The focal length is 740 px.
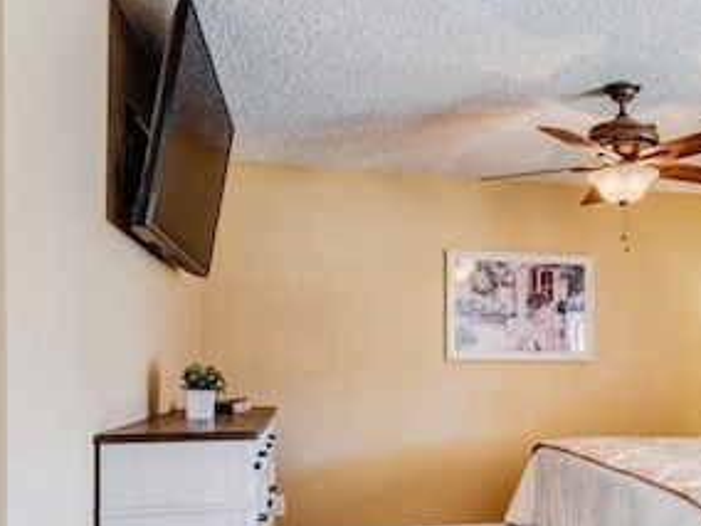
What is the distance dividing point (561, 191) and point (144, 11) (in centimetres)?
309

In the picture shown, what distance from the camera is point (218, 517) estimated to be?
99.3 inches

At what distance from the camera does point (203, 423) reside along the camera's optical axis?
288 centimetres

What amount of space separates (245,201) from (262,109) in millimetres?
1060

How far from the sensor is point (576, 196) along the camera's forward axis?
207 inches

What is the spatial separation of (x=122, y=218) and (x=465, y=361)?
2.73 m

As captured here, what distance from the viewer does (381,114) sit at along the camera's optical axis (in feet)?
13.4

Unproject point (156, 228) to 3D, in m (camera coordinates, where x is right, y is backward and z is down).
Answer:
(-0.61, -2.68, -0.10)

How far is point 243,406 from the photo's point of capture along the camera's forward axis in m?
3.53

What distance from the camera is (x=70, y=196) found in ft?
7.85

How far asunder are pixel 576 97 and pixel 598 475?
6.10 ft

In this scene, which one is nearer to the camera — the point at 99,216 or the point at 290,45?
the point at 99,216

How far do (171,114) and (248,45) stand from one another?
3.17 ft

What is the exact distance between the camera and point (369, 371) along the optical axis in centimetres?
499

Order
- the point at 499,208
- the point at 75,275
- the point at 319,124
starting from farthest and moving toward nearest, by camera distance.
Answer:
1. the point at 499,208
2. the point at 319,124
3. the point at 75,275

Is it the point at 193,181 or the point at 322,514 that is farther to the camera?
the point at 322,514

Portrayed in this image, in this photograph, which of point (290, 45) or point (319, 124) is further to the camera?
point (319, 124)

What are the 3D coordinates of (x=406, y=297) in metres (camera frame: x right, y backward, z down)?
(0.39, -5.07, 0.24)

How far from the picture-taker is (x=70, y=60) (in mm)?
2478

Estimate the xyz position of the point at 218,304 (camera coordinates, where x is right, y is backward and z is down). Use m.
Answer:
(-0.80, -5.01, 0.29)

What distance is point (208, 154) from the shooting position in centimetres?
329

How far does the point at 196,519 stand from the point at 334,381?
98.1 inches

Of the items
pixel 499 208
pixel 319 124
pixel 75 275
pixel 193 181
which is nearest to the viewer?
pixel 75 275
